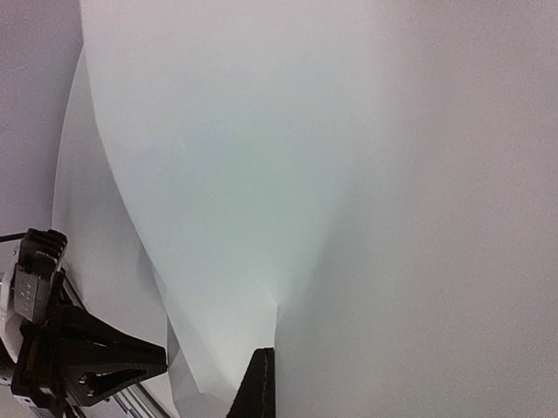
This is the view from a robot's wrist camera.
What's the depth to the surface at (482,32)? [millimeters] 113 mm.
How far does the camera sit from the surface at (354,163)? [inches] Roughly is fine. 7 in.
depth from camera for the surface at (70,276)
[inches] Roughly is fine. 17 in.
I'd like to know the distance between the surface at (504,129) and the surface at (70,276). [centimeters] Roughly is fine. 60 cm.
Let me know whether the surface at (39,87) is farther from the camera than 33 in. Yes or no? No.
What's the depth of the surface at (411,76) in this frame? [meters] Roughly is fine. 0.15 m.
